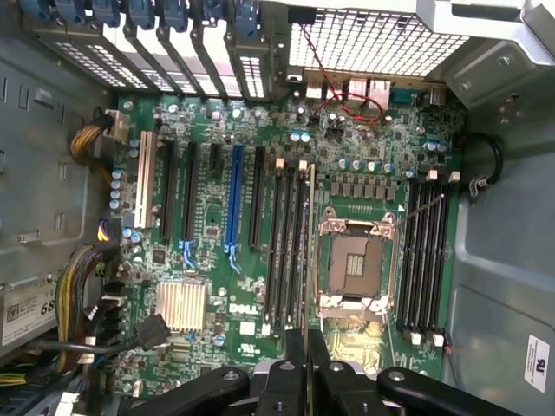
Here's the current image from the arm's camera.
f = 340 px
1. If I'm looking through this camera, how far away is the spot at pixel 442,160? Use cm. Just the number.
31.5
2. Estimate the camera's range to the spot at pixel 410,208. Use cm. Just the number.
31.5
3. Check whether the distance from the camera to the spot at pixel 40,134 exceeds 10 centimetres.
Yep
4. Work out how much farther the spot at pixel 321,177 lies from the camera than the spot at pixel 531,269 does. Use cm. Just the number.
9.3
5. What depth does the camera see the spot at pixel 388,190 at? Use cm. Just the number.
31.1
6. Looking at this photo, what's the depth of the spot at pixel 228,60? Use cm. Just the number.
22.9
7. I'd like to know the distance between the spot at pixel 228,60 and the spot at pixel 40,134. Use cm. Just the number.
13.7
